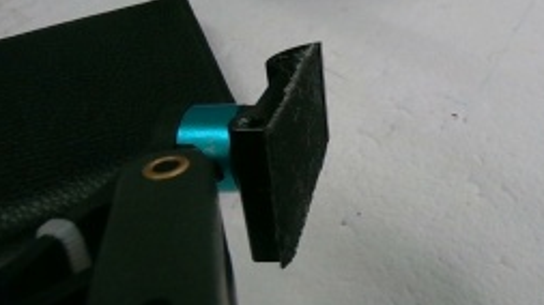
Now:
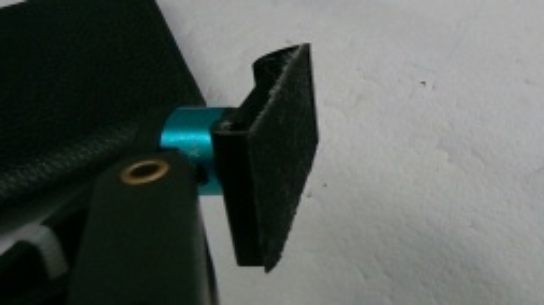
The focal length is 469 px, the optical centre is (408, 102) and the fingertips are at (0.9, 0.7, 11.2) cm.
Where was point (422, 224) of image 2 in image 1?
[453, 258]
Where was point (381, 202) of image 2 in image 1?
[413, 234]
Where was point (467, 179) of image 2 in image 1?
[497, 214]
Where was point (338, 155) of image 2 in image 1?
[372, 184]
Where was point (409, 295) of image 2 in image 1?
out of view
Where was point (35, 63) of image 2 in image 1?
[86, 81]
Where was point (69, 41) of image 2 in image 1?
[118, 60]
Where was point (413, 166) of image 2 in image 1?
[445, 199]
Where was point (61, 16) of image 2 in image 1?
[110, 34]
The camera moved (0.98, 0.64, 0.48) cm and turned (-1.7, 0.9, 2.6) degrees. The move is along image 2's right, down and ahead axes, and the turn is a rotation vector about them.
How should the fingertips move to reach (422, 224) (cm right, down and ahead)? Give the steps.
Same point in image 1: (453, 258)
Lens distortion: small
Without the rotation = (453, 258) rotated by (1.7, -0.9, -2.6) degrees = (452, 240)
Shift in x = 452 - 422 = 30 px
Pixels from centre = 452 - 408 = 44 px
Depth = (focal length * move right - pixels from centre * move ahead) / shift = (469 * 0.98 - 44 * 0.48) / 30 = (459.62 - 21.12) / 30 = 438.5 / 30 = 14.6 cm
Right of the camera = (x - centre x) * depth / focal length = (422 - 408) * 14.6 / 469 = 0.4 cm
Down from the camera = (y - centre y) * depth / focal length = (224 - 102) * 14.6 / 469 = 3.8 cm
From the fingertips = (right, down, depth) - fingertips = (0.4, 3.8, 14.6) - (0.9, 0.7, 11.2) = (-0.5, 3.1, 3.4) cm
Between the fingers? no
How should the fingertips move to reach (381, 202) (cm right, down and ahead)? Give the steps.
Same point in image 1: (413, 234)
Lens distortion: small
Without the rotation = (413, 234) rotated by (1.7, -0.9, -2.6) degrees = (411, 219)
Shift in x = 411 - 381 = 30 px
Pixels from centre = 411 - 408 = 3 px
Depth = (focal length * move right - pixels from centre * move ahead) / shift = (469 * 0.98 - 3 * 0.48) / 30 = (459.62 - 1.44) / 30 = 458.18 / 30 = 15.3 cm
Right of the camera = (x - centre x) * depth / focal length = (381 - 408) * 15.3 / 469 = -0.9 cm
Down from the camera = (y - centre y) * depth / focal length = (202 - 102) * 15.3 / 469 = 3.3 cm
From the fingertips = (right, down, depth) - fingertips = (-0.9, 3.3, 15.3) - (0.9, 0.7, 11.2) = (-1.8, 2.6, 4.1) cm
Between the fingers? no
